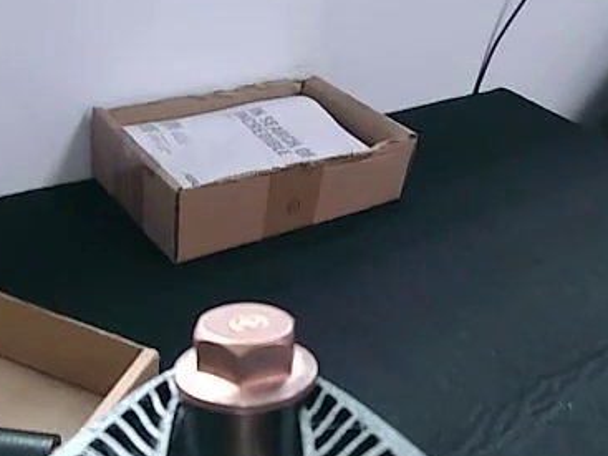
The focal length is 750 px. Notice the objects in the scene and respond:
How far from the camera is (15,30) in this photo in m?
0.53

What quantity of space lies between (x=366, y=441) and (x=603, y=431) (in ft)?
1.35

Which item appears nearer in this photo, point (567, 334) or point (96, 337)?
point (96, 337)

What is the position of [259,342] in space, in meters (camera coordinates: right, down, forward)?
(-0.007, 0.018, 0.120)

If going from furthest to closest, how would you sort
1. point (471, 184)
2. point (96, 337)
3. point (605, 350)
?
point (471, 184)
point (605, 350)
point (96, 337)

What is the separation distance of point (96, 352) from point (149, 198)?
0.17 m

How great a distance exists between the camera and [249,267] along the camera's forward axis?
55.6 cm

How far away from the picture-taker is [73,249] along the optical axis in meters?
0.54

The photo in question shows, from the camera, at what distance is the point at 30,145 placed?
576 millimetres

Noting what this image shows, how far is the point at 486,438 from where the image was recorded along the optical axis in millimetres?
443

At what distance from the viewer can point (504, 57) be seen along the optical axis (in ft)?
3.04

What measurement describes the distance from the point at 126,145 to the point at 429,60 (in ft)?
1.32

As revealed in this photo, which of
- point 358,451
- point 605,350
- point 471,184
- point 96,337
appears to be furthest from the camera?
point 471,184

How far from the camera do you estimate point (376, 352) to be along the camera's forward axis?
495 millimetres

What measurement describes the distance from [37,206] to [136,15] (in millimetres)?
165

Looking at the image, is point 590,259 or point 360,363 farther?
point 590,259

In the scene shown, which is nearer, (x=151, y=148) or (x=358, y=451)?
(x=358, y=451)

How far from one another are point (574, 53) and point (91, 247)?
0.74 m

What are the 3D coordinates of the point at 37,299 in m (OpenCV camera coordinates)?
(-0.172, 0.046, 0.486)

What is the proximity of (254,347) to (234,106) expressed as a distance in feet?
1.92

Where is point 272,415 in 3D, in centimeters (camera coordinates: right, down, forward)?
(-0.5, 3.0, 11.9)

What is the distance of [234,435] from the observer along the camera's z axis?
0.12 metres

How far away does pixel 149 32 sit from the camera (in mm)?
600
